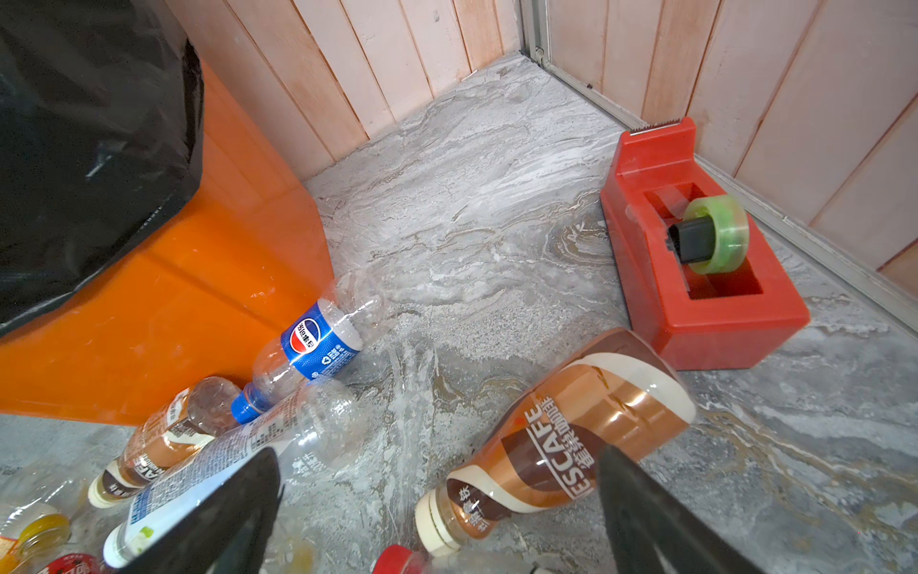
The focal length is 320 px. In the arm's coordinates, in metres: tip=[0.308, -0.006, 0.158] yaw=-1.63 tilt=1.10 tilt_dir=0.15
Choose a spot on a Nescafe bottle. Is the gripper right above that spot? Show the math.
Nescafe bottle: at (572, 427)
Going straight down, the gripper lands at: (502, 484)
Gap right in the image ≈ 0.042 m
Gap up in the image ≈ 0.022 m
Image right, in the arm's axes = (cos(yaw), sin(yaw)) = (cos(-1.63), sin(-1.63)) = (-0.059, -0.998)
Image up, in the arm's axes = (-sin(yaw), cos(yaw)) = (0.998, -0.059)
Move = gap right * image right + gap up * image up = 0.042 * (-0.059, -0.998) + 0.022 * (0.998, -0.059) = (0.019, -0.043) m
New position = tip + move = (0.308, -0.006) + (0.019, -0.043) = (0.327, -0.049) m
Length of the move = sqrt(0.019^2 + (-0.043)^2) = 0.047 m
Lined up (within 0.02 m)? 0.047 >= 0.02, so no
